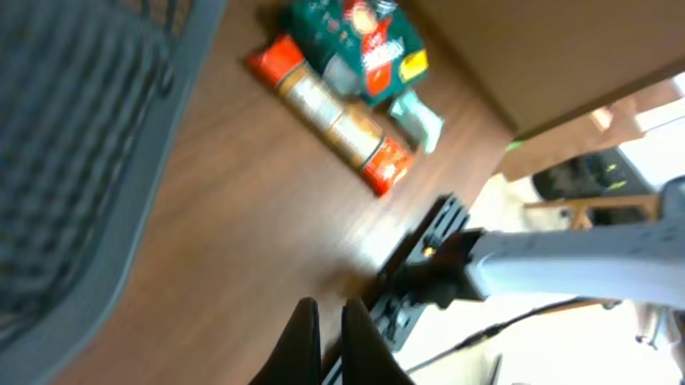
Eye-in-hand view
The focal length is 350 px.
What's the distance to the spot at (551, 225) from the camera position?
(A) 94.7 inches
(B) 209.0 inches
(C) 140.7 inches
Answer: A
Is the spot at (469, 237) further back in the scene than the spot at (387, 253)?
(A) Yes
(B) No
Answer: B
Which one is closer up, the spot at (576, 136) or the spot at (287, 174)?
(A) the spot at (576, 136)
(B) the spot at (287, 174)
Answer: B
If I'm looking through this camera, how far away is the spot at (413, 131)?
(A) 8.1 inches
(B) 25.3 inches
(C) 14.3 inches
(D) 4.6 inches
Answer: B
